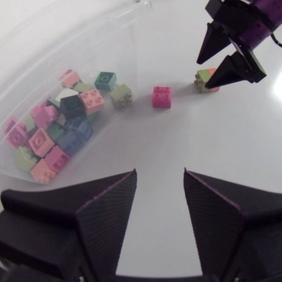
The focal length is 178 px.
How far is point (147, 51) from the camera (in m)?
0.385
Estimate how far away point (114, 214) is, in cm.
6.8
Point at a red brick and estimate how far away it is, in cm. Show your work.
Position in the image: (162, 96)
Edges: (161, 86), (161, 108)
Size in pixels = 108 − 86 = 22 px
Physical size ≈ 3.8 cm
Depth = focal length × physical size ÷ size in pixels = 178 × 3.8 ÷ 22 = 30.7 cm
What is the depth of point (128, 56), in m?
0.207
